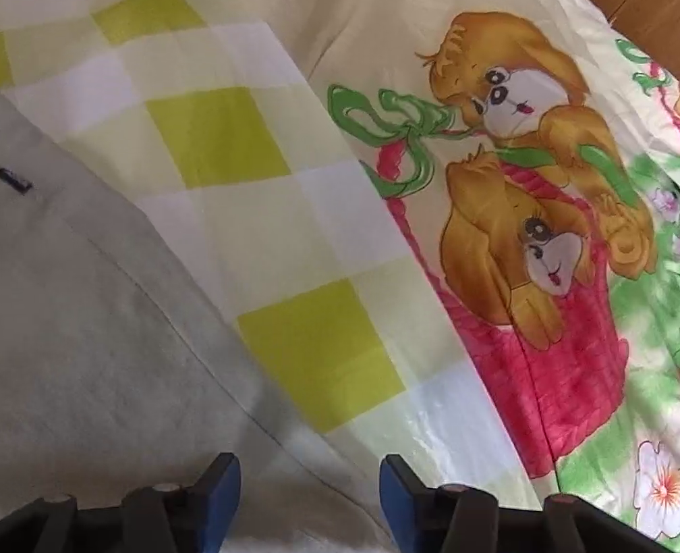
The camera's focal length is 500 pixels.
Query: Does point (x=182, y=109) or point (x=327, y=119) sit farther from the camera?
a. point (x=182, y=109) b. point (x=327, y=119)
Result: b
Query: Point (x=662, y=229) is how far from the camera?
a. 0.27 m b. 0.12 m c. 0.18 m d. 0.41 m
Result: d
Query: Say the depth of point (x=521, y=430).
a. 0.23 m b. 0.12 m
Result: a
